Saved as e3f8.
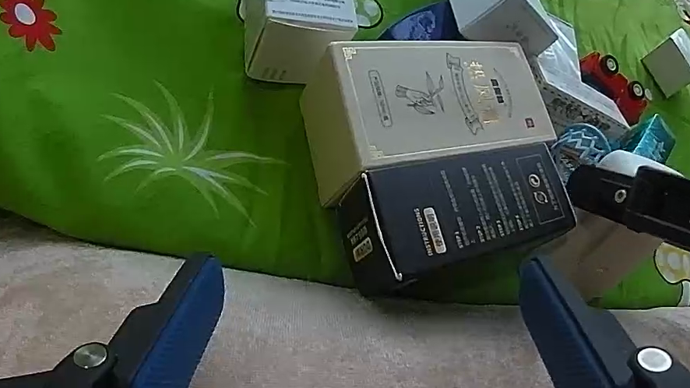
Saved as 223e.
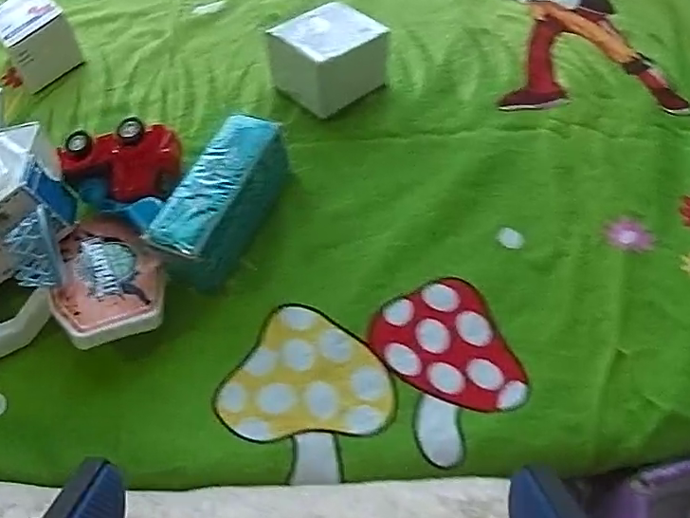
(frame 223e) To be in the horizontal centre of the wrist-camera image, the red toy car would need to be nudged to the right.
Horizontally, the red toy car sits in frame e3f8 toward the right.
